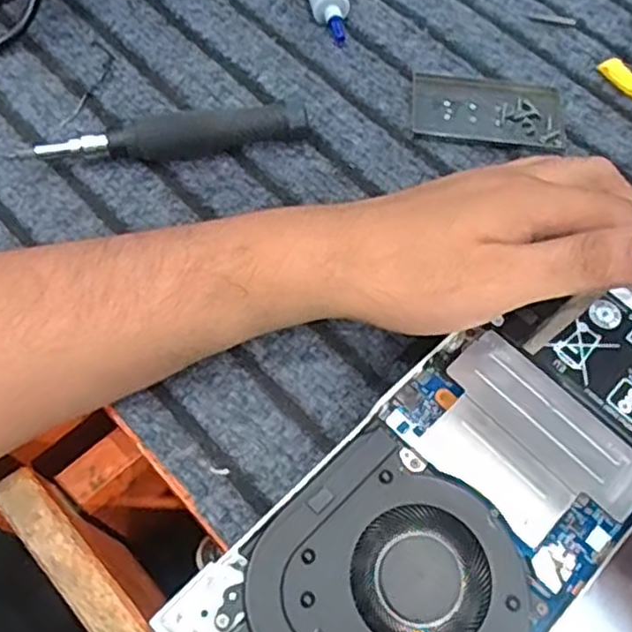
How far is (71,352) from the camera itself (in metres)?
0.235

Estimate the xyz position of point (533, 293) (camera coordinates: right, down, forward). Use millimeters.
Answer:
(77, -8, 239)

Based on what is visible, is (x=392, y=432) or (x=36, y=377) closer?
(x=36, y=377)

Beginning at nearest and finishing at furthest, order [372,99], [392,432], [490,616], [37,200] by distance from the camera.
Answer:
[490,616] → [392,432] → [37,200] → [372,99]

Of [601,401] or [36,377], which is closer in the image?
[36,377]

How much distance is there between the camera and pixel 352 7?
391mm

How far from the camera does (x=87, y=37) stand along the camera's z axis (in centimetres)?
37.1

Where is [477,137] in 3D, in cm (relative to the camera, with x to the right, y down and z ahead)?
(8.5, -9.4, 35.2)

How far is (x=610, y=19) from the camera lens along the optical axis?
0.396m

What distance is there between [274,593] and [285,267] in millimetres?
114

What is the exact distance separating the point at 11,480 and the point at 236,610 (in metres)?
0.107

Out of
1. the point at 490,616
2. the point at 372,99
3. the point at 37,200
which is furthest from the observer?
the point at 372,99

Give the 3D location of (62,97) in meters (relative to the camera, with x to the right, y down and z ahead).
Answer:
(-0.134, -0.115, 0.352)

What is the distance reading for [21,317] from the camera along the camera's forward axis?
23.2 centimetres

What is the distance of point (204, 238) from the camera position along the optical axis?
0.251 metres

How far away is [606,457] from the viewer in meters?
0.257

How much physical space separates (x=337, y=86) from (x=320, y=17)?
0.045 meters

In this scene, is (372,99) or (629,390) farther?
(372,99)

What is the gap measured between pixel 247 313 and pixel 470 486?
0.106 m

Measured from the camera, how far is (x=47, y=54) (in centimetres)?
36.3

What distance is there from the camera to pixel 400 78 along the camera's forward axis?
1.208ft

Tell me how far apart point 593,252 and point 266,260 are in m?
0.116

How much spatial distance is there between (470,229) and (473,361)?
59mm
